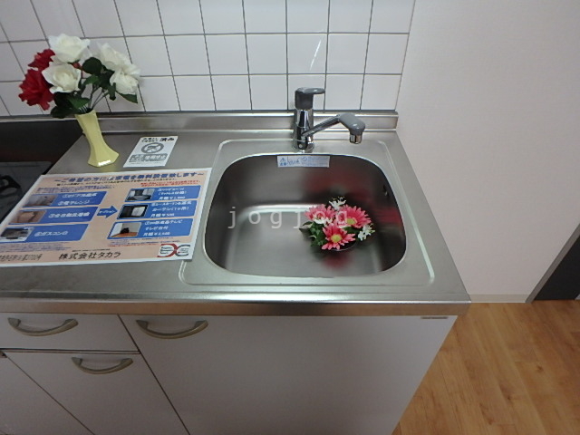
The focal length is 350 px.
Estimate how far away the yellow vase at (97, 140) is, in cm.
85.5
